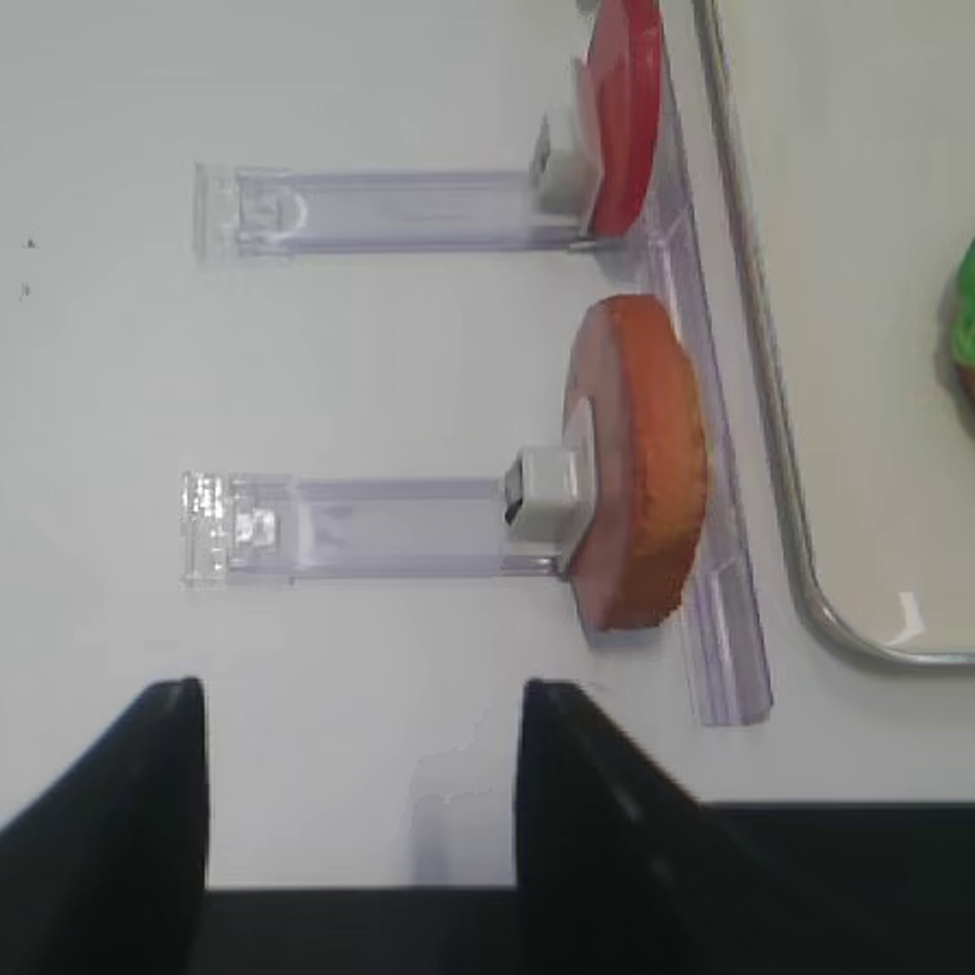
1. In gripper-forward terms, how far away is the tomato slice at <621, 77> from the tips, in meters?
0.267 m.
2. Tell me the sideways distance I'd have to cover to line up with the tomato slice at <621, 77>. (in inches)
3.5 in to the right.
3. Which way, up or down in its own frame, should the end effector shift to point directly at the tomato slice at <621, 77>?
Up.
